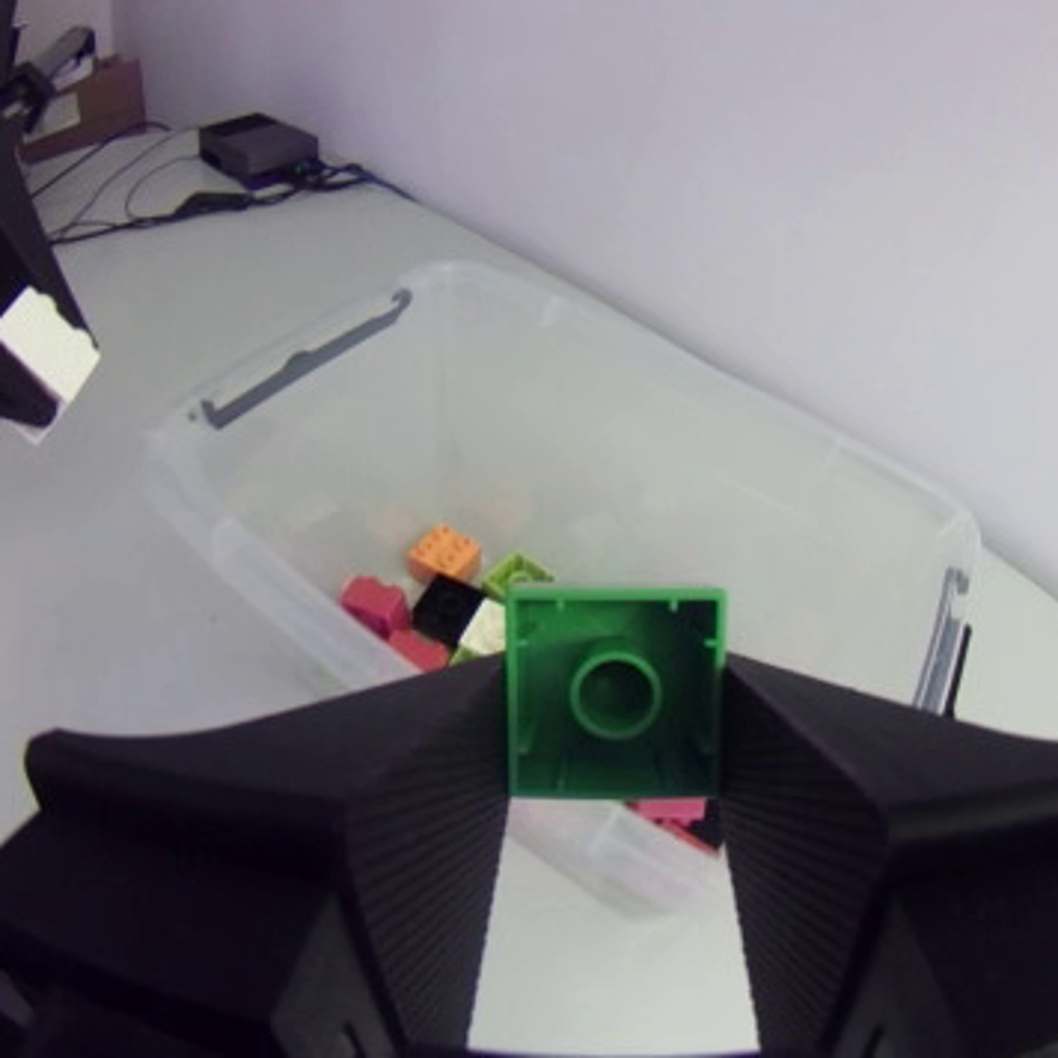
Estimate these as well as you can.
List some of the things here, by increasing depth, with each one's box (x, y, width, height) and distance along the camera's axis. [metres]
- red toy brick: [630, 796, 77, 30], 0.271 m
- red toy brick: [386, 630, 66, 42], 0.322 m
- clear plastic bin: [149, 262, 829, 448], 0.330 m
- red toy brick: [339, 577, 71, 62], 0.333 m
- black toy brick: [410, 574, 77, 74], 0.351 m
- orange toy brick: [407, 526, 74, 56], 0.381 m

